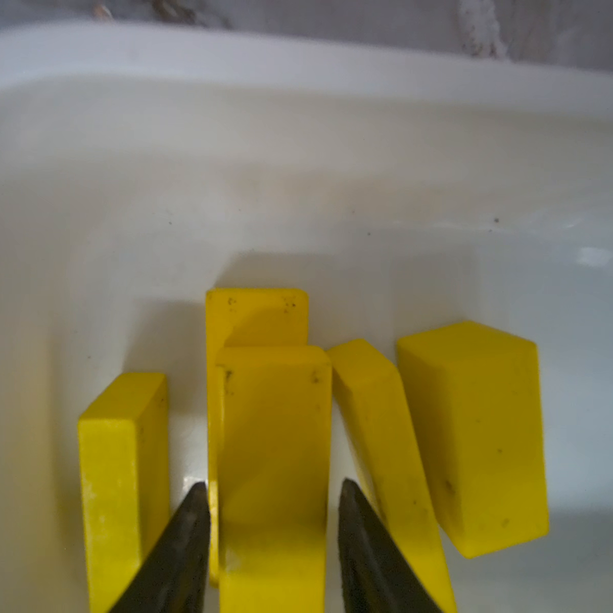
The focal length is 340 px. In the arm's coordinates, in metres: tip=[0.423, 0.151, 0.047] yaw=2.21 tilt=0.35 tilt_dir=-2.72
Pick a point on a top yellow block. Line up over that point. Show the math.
Top yellow block: pixel (272, 424)
Going straight down, the gripper lands at: (277, 500)
Gap right in the picture ~ -0.002 m
Gap up in the picture ~ 0.024 m
Picture right, in the arm's axes = (cos(yaw), sin(yaw)) = (cos(2.21), sin(2.21)) = (-0.597, 0.803)
Picture up, in the arm's axes = (-sin(yaw), cos(yaw)) = (-0.803, -0.597)
Move = gap right * picture right + gap up * picture up = -0.002 * (-0.597, 0.803) + 0.024 * (-0.803, -0.597) = (-0.018, -0.016) m
New position = tip + move = (0.423, 0.151) + (-0.018, -0.016) = (0.405, 0.135) m
Length of the move = sqrt((-0.018)**2 + (-0.016)**2) = 0.024 m
Lined up already (within 0.02 m)? 0.024 >= 0.02, so no
